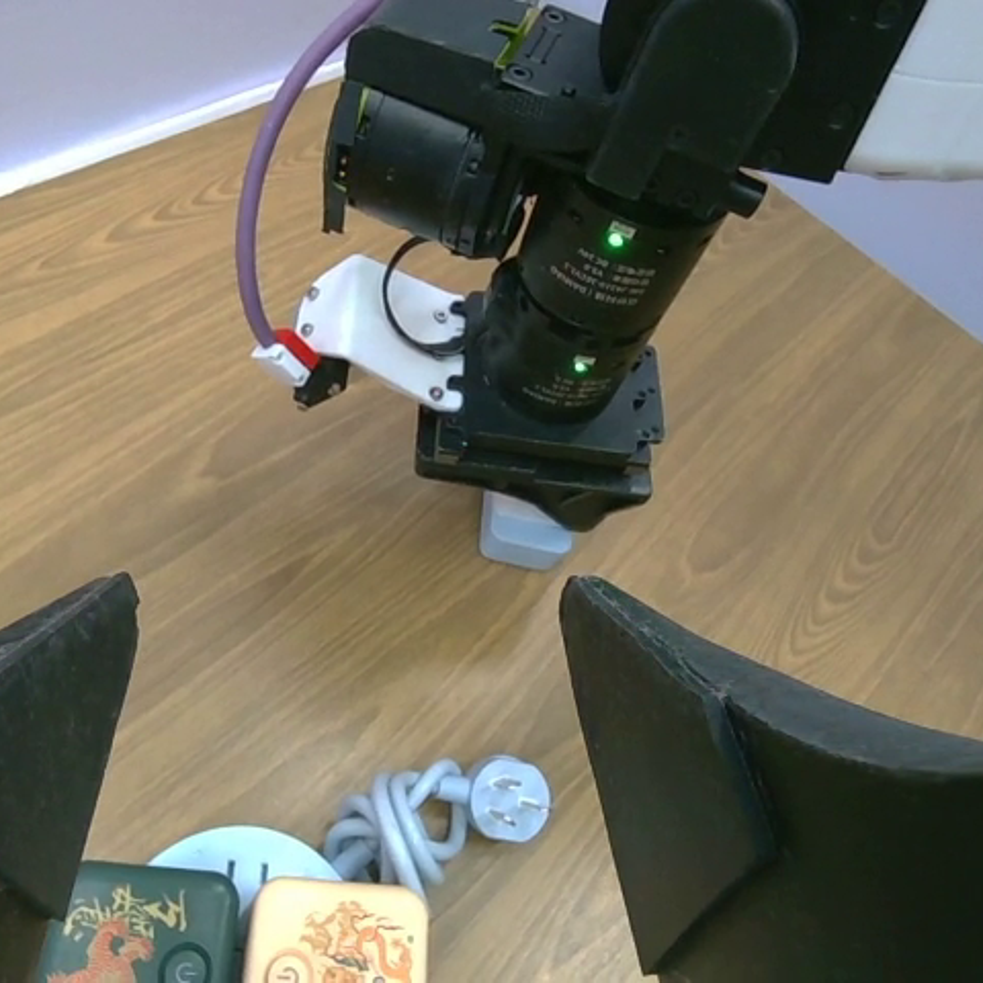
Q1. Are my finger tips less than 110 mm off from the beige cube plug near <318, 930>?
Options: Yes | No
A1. No

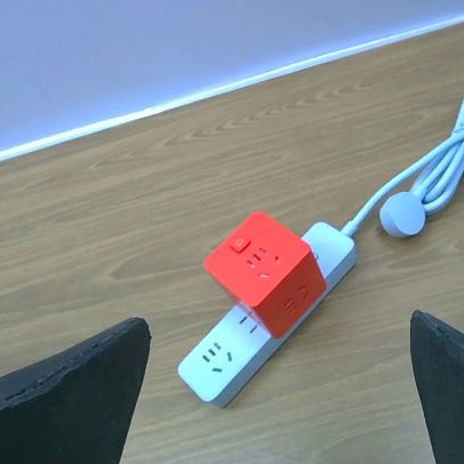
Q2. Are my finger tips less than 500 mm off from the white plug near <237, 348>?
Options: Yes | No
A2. Yes

